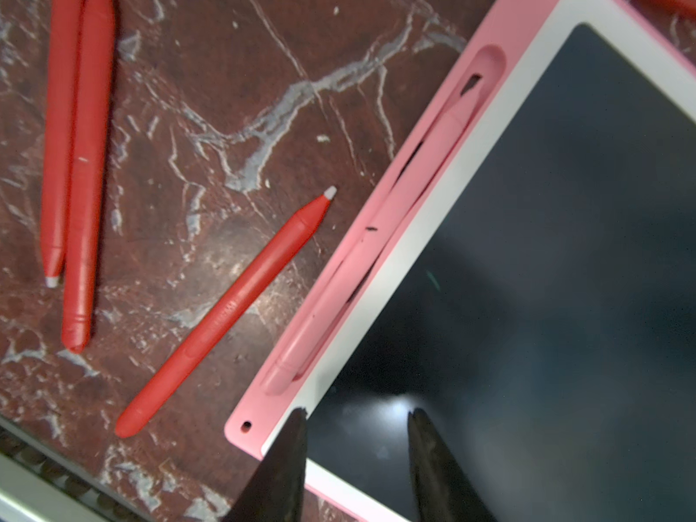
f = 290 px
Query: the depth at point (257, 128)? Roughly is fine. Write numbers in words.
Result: Ten centimetres.
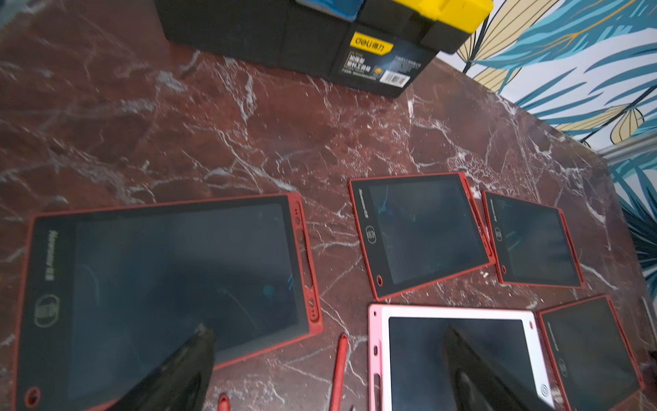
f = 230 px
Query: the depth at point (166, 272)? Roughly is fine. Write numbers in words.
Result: Twenty centimetres.
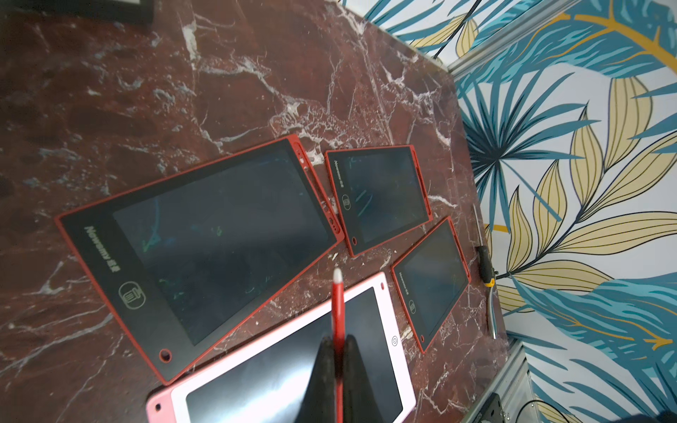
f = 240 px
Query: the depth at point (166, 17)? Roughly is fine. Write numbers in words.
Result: Twenty-four centimetres.
